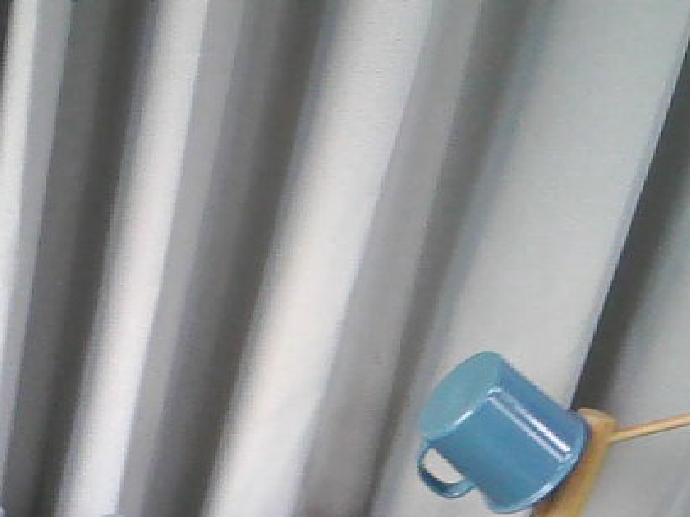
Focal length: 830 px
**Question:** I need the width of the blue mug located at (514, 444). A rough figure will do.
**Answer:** 0.09 m

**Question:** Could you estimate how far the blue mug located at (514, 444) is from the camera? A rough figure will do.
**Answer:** 0.46 m

